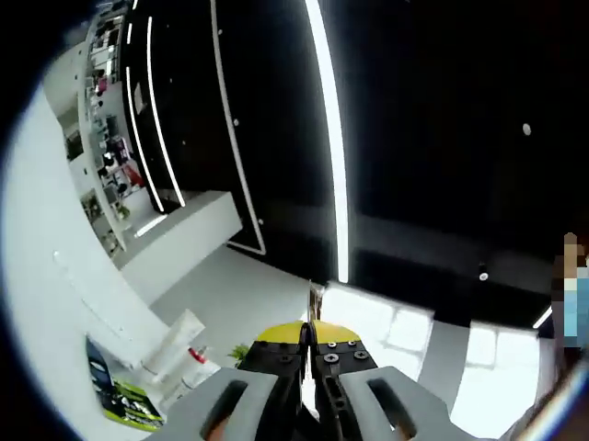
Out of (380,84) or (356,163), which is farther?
(356,163)

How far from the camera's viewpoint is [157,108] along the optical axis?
2757 millimetres

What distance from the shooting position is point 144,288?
6.503ft

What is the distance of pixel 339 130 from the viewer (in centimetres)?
149.6

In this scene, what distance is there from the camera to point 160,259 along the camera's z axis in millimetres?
2164

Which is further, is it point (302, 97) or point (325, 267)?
point (325, 267)

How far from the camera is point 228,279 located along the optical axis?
3.10m

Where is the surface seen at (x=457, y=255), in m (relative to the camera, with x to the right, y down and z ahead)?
(1.773, 0.280, 1.720)

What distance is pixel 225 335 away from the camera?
2.26 m

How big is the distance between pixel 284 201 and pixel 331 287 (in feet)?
4.74

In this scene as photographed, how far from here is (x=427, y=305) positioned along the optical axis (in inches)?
89.12

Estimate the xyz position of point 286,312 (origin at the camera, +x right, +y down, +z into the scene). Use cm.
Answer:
(-24.2, 114.2, 257.0)

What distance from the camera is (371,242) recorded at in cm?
227.1

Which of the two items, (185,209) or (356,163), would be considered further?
(185,209)

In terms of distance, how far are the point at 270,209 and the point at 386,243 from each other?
65.77 inches

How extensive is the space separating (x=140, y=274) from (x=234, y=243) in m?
1.95

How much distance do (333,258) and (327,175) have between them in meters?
1.18
